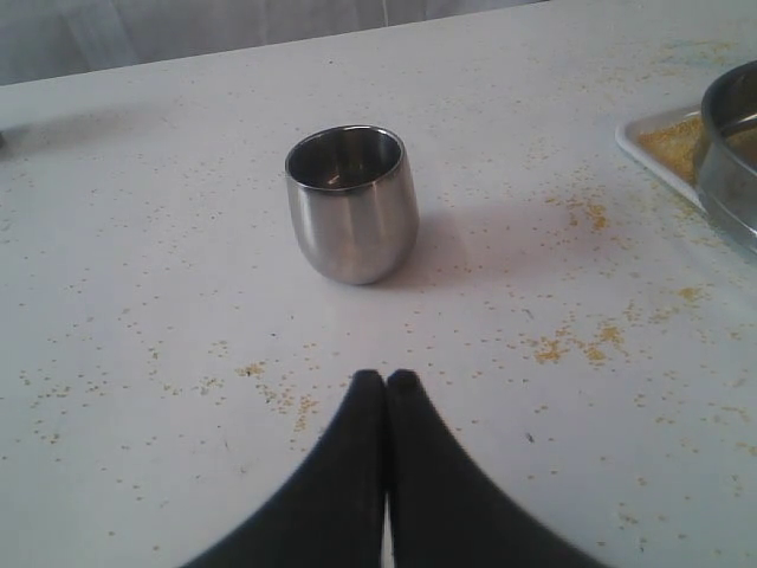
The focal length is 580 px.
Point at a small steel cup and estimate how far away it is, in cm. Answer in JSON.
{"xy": [353, 207], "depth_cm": 30.7}
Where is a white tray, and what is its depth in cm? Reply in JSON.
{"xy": [627, 133], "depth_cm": 43.9}
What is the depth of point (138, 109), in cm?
58.1
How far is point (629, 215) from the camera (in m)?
0.373
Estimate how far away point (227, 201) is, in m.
0.437
